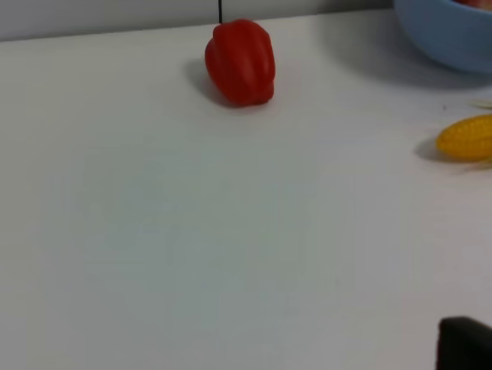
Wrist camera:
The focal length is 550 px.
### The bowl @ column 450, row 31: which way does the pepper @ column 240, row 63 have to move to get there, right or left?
right

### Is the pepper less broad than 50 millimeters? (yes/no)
no

